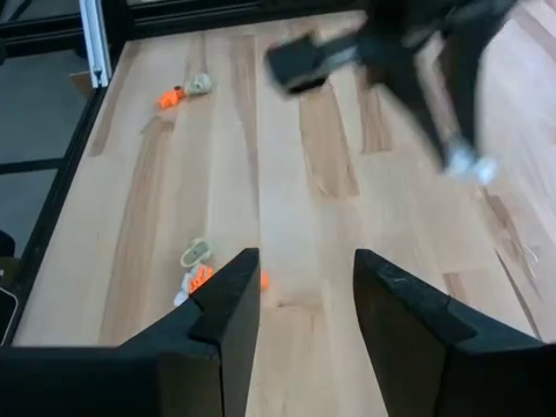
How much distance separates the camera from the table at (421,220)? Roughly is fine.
0.30 meters
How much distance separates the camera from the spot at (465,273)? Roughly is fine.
0.27 meters
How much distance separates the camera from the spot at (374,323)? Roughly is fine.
0.09 meters
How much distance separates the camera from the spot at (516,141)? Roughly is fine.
0.34 meters
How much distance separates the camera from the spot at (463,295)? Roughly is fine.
0.26 meters
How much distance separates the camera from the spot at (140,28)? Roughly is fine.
0.53 meters
